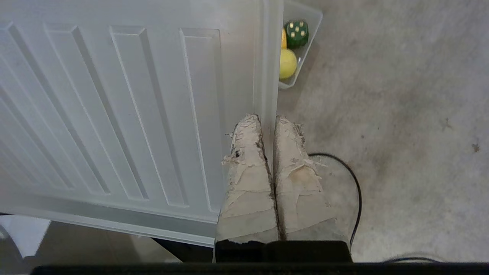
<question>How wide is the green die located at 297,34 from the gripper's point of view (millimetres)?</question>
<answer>48 millimetres</answer>
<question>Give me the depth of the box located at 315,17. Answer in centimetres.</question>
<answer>51.7 centimetres</answer>
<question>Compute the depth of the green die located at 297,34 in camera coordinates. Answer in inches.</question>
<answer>21.1 inches</answer>
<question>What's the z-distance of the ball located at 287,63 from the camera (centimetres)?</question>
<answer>53.0 centimetres</answer>
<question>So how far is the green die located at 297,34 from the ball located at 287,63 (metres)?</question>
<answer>0.070 metres</answer>
